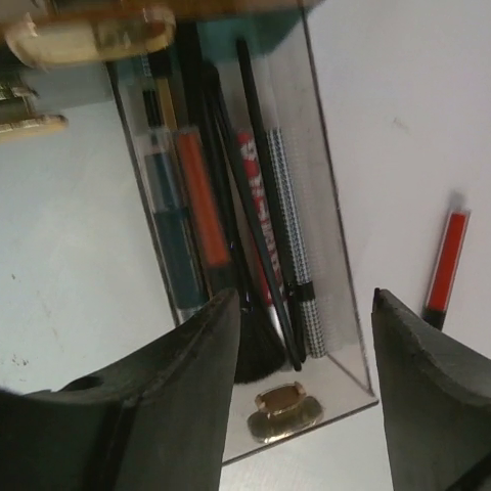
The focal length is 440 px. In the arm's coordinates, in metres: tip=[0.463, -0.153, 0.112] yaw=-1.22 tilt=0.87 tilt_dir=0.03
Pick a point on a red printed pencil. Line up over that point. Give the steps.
Red printed pencil: pixel (256, 195)
Where the gripper would land: (249, 270)
Gap right in the picture ≈ 0.003 m
Gap up in the picture ≈ 0.038 m
Picture right, in the arm's axes = (cos(yaw), sin(yaw)) = (cos(-1.22), sin(-1.22)) = (0.344, -0.939)
Picture up, in the arm's axes = (-sin(yaw), cos(yaw)) = (0.939, 0.344)
Move = gap right × picture right + gap up × picture up = 0.003 × (0.344, -0.939) + 0.038 × (0.939, 0.344) = (0.037, 0.010) m
Target = tip + move = (0.463, -0.153) + (0.037, 0.010) = (0.500, -0.143) m
Distance to move = √(0.037² + 0.010²) = 0.038 m
Lined up to begin with (within 0.02 m)? 0.038 ≥ 0.02, so no
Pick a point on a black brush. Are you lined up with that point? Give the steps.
Black brush: pixel (258, 349)
Where the gripper would land: (249, 270)
Gap right in the picture ≈ 0.005 m
Gap up in the picture ≈ -0.042 m
Picture right, in the arm's axes = (cos(yaw), sin(yaw)) = (cos(-1.22), sin(-1.22)) = (0.344, -0.939)
Picture up, in the arm's axes = (-sin(yaw), cos(yaw)) = (0.939, 0.344)
Move = gap right × picture right + gap up × picture up = 0.005 × (0.344, -0.939) + (-0.042) × (0.939, 0.344) = (-0.038, -0.019) m
Target = tip + move = (0.463, -0.153) + (-0.038, -0.019) = (0.425, -0.172) m
Distance to move = √((-0.038)² + (-0.019)²) = 0.042 m
Lined up (within 0.02 m)? 0.042 ≥ 0.02, so no
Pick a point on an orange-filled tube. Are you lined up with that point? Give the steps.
Orange-filled tube: pixel (203, 199)
Where the gripper would land: (249, 270)
Gap right in the picture ≈ -0.024 m
Gap up in the picture ≈ 0.036 m
Picture right, in the arm's axes = (cos(yaw), sin(yaw)) = (cos(-1.22), sin(-1.22)) = (0.344, -0.939)
Picture up, in the arm's axes = (-sin(yaw), cos(yaw)) = (0.939, 0.344)
Move = gap right × picture right + gap up × picture up = -0.024 × (0.344, -0.939) + 0.036 × (0.939, 0.344) = (0.026, 0.035) m
Target = tip + move = (0.463, -0.153) + (0.026, 0.035) = (0.489, -0.118) m
Distance to move = √(0.026² + 0.035²) = 0.044 m
Lined up (within 0.02 m)? 0.044 ≥ 0.02, so no
